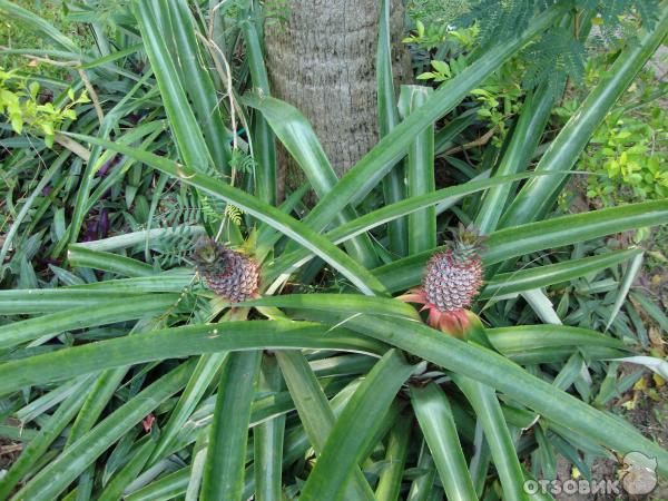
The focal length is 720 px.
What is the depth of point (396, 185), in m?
1.227
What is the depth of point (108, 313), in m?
0.973
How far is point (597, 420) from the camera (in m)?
0.853
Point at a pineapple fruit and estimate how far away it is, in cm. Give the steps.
Pixel: (451, 283)
Edge pixels: (436, 327), (469, 228)
Size in the image = √((469 − 436)² + (327 − 228)²) = 104 px
Real size ≈ 14.0 cm
Depth = focal length × real size ÷ size in the image = 720 × 14.0 ÷ 104 = 96.9 cm
